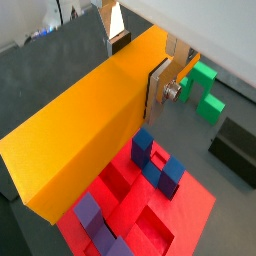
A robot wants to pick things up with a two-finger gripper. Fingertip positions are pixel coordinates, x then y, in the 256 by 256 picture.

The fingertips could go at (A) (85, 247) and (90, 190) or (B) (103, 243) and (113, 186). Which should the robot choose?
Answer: A

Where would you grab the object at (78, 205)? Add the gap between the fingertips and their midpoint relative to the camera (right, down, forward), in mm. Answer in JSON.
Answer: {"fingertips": [[72, 201], [108, 232]], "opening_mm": 74, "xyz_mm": [-58, 109, 258]}

